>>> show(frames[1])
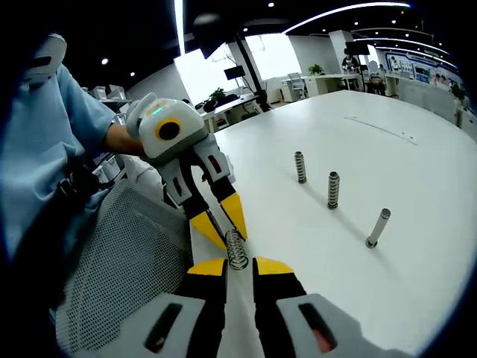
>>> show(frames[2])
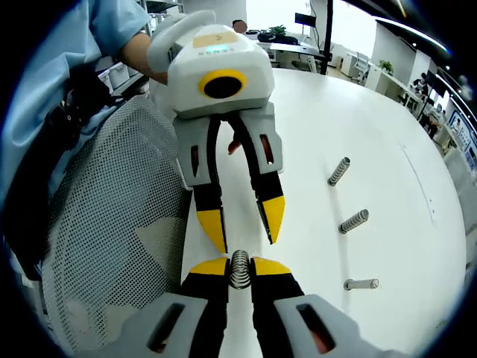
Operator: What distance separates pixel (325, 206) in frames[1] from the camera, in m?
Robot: About 0.210 m.
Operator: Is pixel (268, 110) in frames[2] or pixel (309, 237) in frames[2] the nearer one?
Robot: It's pixel (268, 110) in frames[2].
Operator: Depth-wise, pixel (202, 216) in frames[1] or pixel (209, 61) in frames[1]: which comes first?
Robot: Going with pixel (202, 216) in frames[1].
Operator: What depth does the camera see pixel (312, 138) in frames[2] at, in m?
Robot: About 0.290 m from the camera.
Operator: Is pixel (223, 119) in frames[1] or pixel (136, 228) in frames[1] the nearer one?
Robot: That's pixel (136, 228) in frames[1].
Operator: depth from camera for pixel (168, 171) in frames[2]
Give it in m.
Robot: About 0.244 m.
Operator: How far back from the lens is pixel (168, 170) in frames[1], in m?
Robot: It's roughly 0.178 m from the lens.
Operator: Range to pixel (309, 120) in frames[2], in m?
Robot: 0.325 m, roughly.
